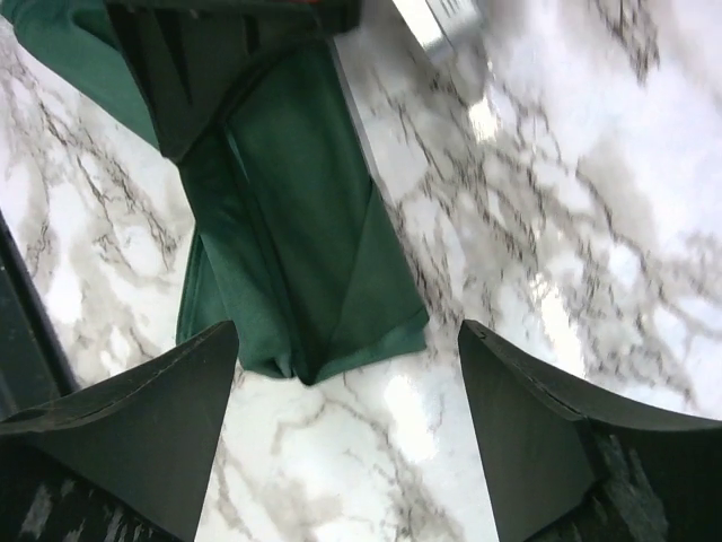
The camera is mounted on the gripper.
1. Check whether pixel (526, 359) lies at a greater depth than pixel (608, 217). Answer yes or no.
No.
2. I'd like to know the distance between pixel (138, 398) and pixel (186, 412).
0.024 m.
3. How far away does pixel (186, 412) sit from the point where this was shot?
0.108 m.
4. Tell me whether pixel (170, 352) is closer to the camera than pixel (419, 475). Answer yes or no.
Yes.
5. How far is pixel (138, 398) from where the picture was taken?
0.086 m.
6. Check whether the distance from the camera to pixel (579, 182) is below 0.13 m. Answer yes or no.
No.
7. how far between pixel (526, 359) and pixel (419, 475)
0.177 m.
